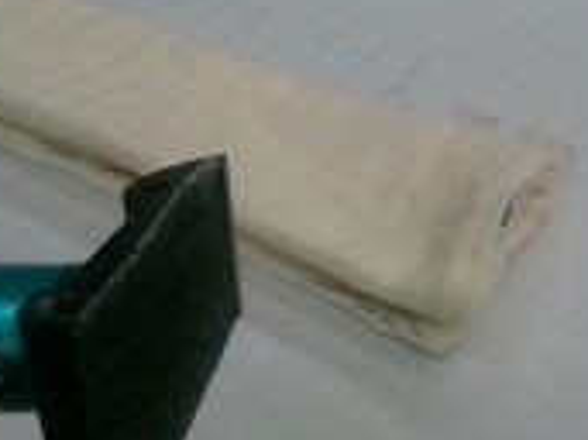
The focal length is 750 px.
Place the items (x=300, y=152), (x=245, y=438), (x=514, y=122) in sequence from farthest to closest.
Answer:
(x=514, y=122), (x=300, y=152), (x=245, y=438)

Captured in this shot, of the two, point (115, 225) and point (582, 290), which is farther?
point (115, 225)

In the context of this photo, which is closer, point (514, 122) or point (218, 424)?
point (218, 424)

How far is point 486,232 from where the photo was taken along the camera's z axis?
0.183 metres

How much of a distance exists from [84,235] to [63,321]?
6.87 inches

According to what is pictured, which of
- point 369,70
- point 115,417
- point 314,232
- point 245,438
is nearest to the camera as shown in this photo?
point 115,417

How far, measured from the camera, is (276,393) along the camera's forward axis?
0.190 meters

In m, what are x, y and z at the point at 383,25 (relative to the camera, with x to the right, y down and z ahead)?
(0.038, -0.082, 0.308)

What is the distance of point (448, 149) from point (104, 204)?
108 millimetres

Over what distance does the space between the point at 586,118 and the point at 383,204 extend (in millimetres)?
93

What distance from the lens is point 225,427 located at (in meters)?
0.186

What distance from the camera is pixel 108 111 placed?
9.74 inches

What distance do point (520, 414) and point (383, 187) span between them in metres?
0.074

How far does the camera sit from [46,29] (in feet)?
0.967

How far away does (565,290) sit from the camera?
200 millimetres

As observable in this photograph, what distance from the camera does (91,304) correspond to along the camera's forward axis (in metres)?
0.071

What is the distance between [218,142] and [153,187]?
5.56 inches

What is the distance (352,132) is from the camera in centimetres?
23.4

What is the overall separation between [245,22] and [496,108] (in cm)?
11.8

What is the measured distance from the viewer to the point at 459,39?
0.970 ft

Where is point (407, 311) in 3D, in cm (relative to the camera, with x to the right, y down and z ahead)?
(3.0, 2.4, 19.3)

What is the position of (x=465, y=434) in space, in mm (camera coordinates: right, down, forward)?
(41, 50, 175)

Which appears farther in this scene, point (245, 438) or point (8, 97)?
point (8, 97)
